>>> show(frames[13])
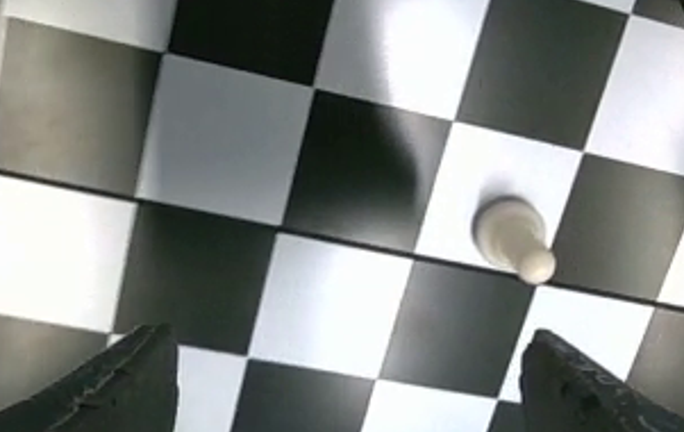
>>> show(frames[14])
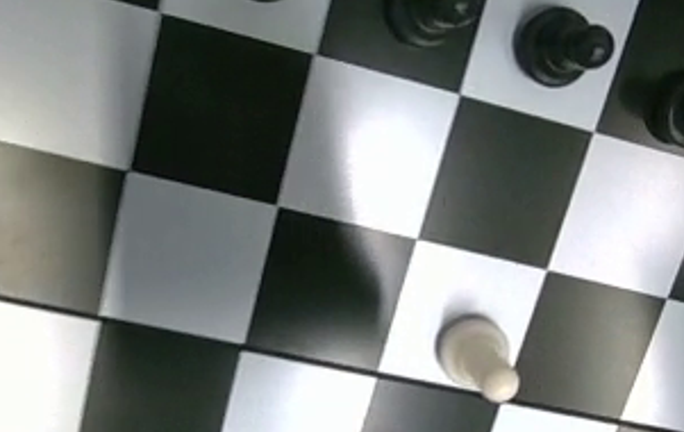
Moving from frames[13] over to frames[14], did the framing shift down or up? Up.
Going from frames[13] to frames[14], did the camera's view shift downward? No.
